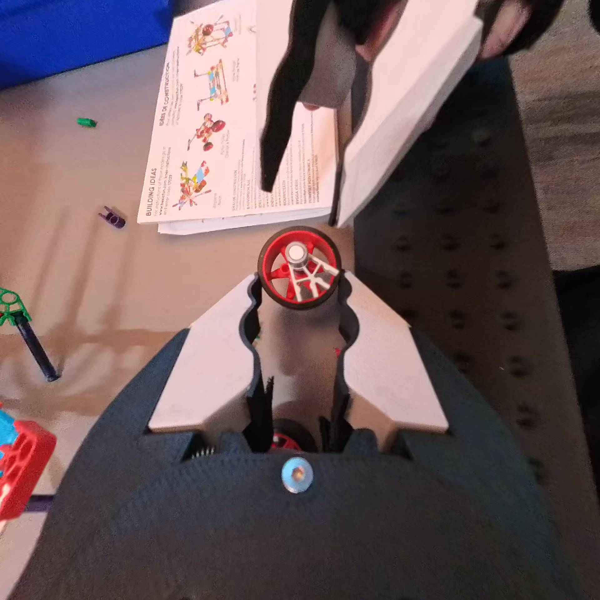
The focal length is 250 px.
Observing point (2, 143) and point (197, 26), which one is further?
point (2, 143)

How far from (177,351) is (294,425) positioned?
0.096m

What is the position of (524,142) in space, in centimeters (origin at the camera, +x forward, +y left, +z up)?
(14.4, -12.8, 9.0)

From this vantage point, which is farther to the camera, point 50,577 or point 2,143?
point 2,143

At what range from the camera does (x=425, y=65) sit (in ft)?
0.230

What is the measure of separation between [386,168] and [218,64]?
20.5cm

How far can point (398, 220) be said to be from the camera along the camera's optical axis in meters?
0.145

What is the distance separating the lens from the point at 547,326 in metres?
0.121

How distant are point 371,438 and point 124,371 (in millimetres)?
189

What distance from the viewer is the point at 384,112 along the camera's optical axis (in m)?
0.078

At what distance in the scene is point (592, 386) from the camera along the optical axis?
0.511 ft

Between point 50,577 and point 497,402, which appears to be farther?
point 497,402

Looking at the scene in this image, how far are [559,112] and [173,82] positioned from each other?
1486 millimetres

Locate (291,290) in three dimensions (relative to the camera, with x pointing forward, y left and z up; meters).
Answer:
(0.129, 0.004, 0.005)

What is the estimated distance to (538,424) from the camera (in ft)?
0.367

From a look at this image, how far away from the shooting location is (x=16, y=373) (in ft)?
0.649

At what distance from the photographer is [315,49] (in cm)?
9.7

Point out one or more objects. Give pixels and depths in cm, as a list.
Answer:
- black dimpled mat (453, 292): 13.1 cm
- tan table (97, 275): 20.5 cm
- instruction booklet (228, 130): 18.9 cm
- black tyre (294, 294): 13.0 cm
